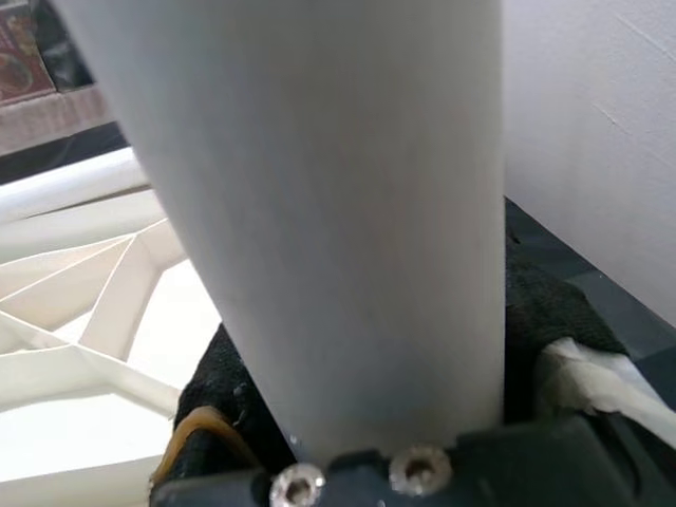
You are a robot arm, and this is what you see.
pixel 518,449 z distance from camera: 5.7cm
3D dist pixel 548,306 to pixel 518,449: 2.1cm
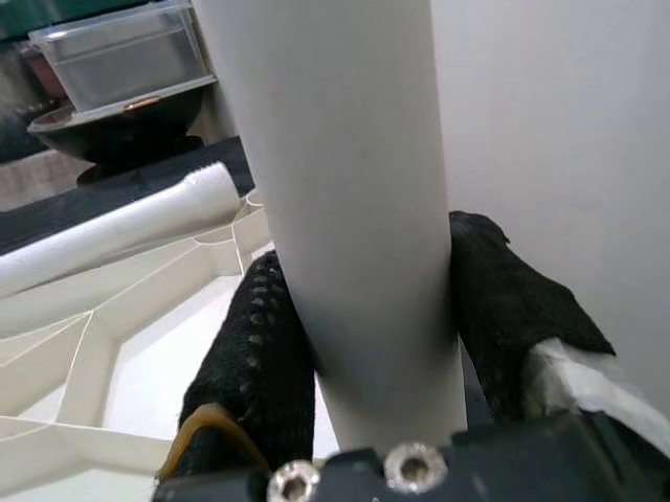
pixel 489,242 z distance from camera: 7.7cm
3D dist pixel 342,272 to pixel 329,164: 1.7cm
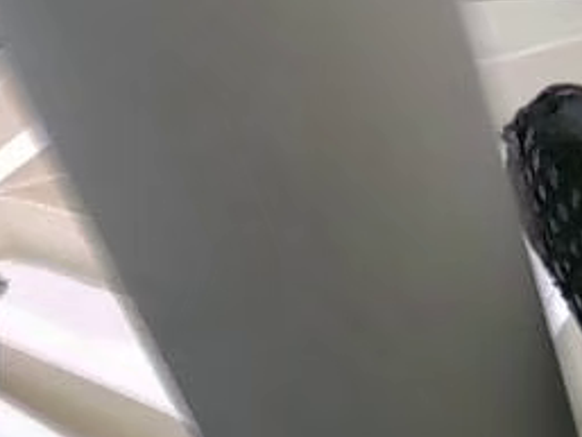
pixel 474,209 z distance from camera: 8.2cm
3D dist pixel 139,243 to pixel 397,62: 2.5cm
